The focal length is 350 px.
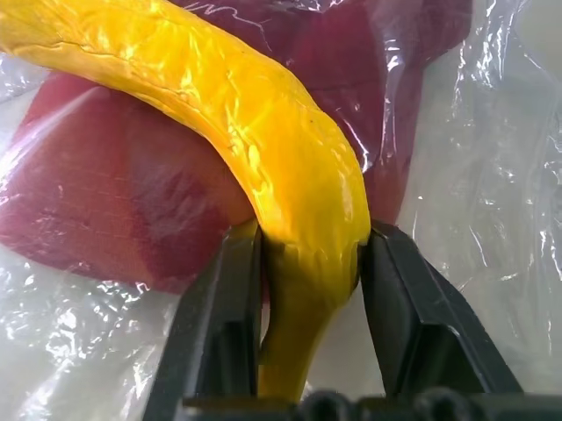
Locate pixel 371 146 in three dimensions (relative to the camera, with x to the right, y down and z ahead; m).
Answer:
(0.028, -0.020, 0.108)

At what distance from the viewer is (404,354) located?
2.61 inches

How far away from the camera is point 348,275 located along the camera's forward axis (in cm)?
8.1

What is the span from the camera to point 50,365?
9.6 cm

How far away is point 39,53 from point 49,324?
3.01 inches

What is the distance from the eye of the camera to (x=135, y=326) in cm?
9.9

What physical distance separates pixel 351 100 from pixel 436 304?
66mm

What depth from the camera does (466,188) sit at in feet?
0.410

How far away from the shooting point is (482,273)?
113mm

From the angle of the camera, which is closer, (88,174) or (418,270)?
(418,270)

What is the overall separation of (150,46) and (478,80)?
0.133m

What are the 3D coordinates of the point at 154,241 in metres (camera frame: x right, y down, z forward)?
(-0.035, 0.008, 0.097)

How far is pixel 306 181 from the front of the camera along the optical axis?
75 mm

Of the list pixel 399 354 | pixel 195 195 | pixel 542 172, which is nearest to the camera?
pixel 399 354

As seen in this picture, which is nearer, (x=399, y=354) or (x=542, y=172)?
(x=399, y=354)

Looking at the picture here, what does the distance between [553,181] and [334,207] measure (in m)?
0.106

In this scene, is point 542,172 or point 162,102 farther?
point 542,172

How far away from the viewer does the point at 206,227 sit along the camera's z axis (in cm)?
9.4

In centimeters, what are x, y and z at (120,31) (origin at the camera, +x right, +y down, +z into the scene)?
(-3.8, -4.3, 8.2)

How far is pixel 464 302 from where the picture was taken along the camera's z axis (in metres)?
0.067

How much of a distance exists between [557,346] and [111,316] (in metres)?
0.131

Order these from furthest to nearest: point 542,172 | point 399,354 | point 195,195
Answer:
point 542,172 > point 195,195 > point 399,354
